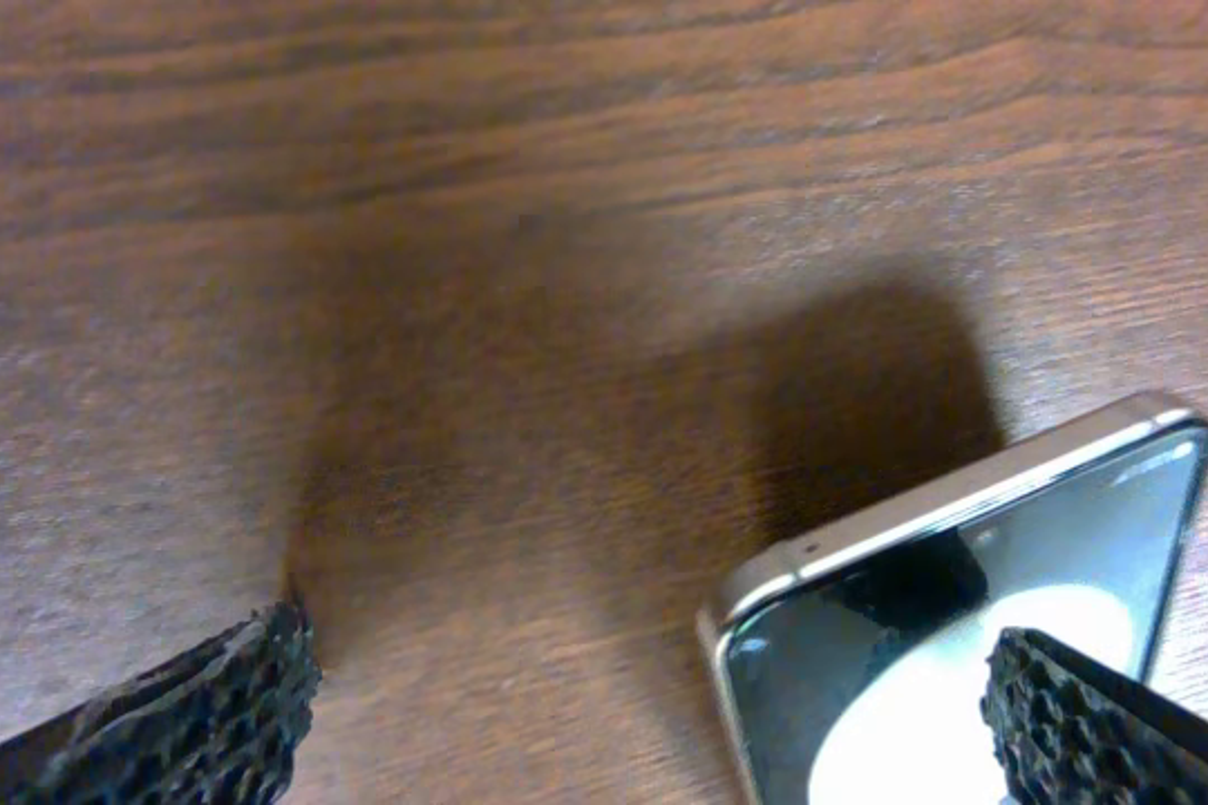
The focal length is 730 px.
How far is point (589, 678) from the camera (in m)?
0.113
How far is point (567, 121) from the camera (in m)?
0.092
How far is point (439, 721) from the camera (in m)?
0.108
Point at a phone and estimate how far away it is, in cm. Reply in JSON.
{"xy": [857, 616], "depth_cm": 9.4}
